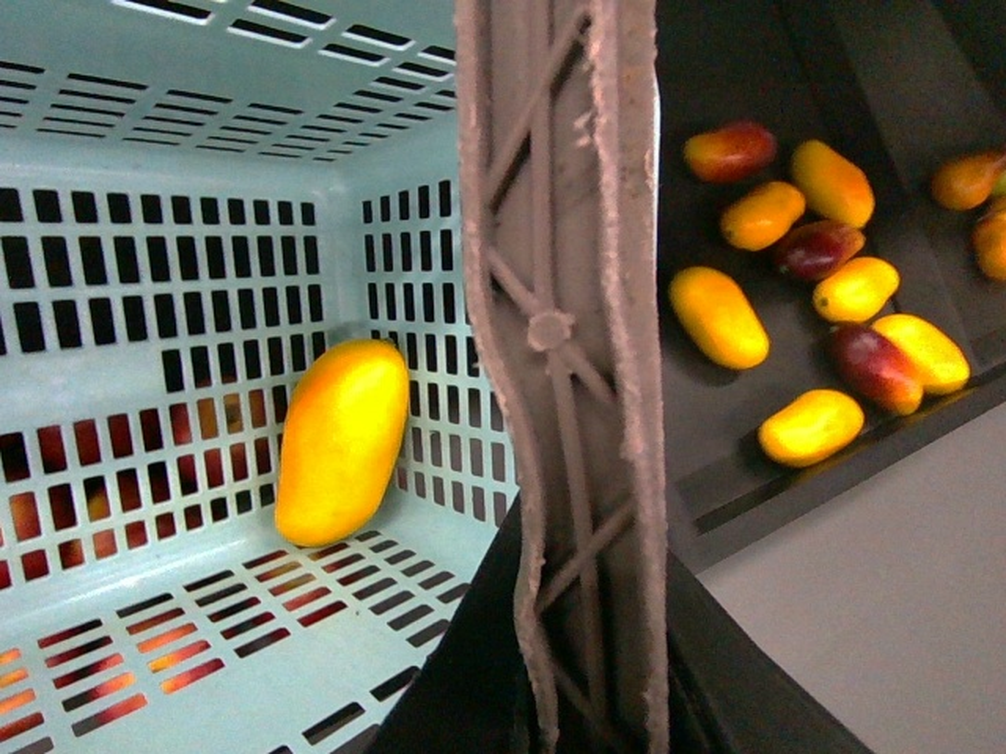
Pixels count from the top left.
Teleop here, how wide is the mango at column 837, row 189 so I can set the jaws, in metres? 0.069 m
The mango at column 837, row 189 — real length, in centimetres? 10.7 cm
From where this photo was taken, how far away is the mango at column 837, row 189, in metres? 0.684 m
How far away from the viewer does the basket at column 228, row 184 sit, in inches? 12.1 in
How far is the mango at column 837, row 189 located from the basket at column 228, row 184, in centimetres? 63.9 cm
